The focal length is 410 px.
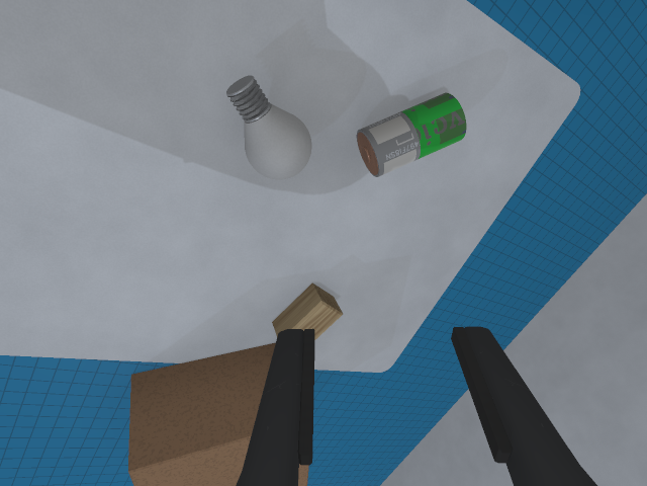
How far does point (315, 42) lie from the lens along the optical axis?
184 millimetres

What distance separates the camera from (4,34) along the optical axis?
0.15 m

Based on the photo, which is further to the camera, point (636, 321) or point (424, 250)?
point (636, 321)

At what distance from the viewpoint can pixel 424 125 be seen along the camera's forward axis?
200 millimetres

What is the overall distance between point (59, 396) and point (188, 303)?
0.10 metres

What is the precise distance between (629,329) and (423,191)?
40.0 centimetres

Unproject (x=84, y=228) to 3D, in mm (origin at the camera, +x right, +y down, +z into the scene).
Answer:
(-114, -7, 195)

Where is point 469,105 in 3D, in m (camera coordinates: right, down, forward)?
(0.083, -0.077, 0.231)

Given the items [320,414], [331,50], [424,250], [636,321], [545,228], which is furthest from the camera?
[636,321]

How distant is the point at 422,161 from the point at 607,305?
417 millimetres

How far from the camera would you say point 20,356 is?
0.22 meters

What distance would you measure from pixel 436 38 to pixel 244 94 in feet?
0.34

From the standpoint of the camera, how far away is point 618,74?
25.6 cm

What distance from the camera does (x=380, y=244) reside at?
0.875ft

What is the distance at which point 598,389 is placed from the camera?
49.2cm

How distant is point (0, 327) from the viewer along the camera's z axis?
20.8 centimetres

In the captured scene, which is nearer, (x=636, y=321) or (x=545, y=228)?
(x=545, y=228)
